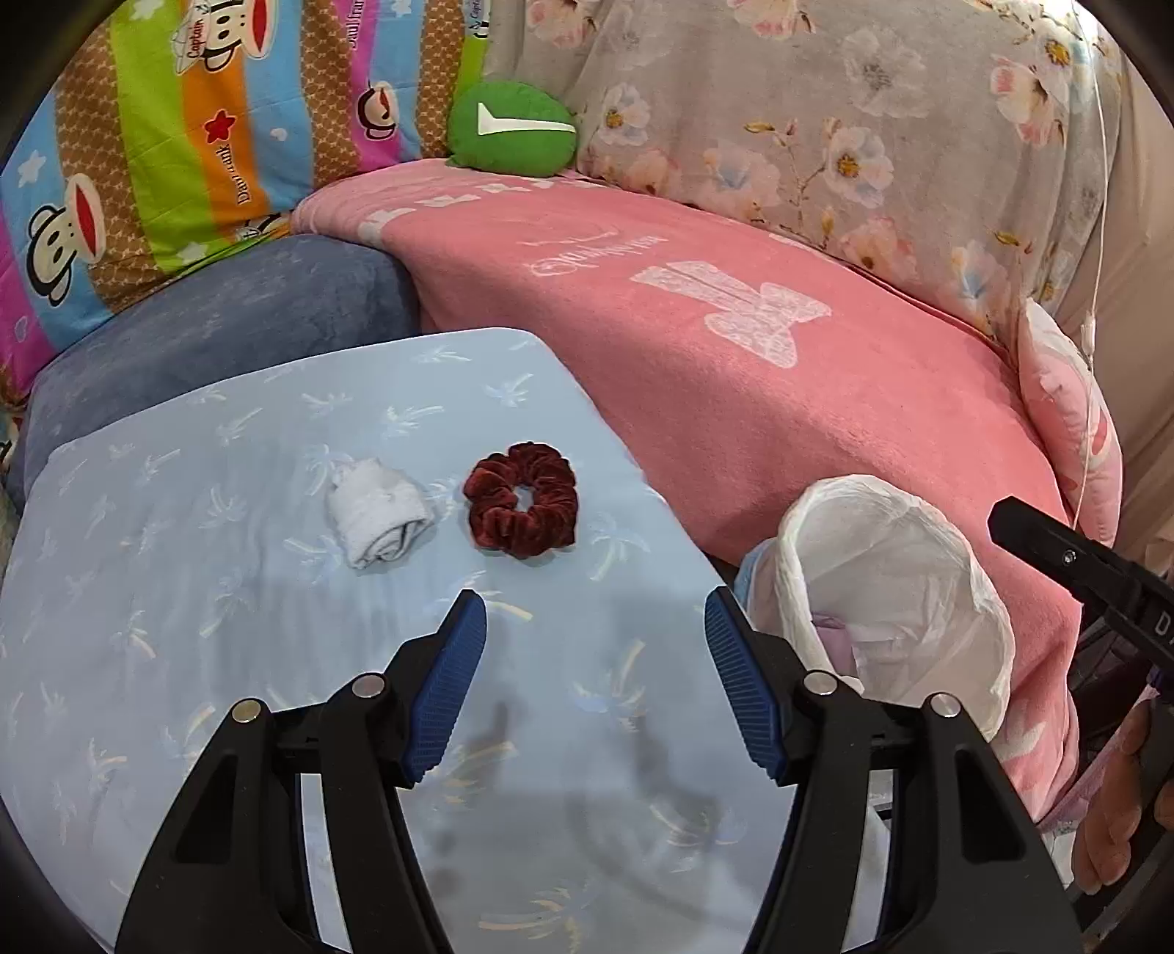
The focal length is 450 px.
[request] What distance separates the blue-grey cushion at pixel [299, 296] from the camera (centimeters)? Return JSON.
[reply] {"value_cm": 52.6}
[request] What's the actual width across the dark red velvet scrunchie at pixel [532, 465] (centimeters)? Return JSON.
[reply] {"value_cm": 6.6}
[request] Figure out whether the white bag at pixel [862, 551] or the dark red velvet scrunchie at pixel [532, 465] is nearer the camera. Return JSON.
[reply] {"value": "dark red velvet scrunchie"}
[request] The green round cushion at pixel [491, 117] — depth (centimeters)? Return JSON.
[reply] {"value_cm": 85.6}
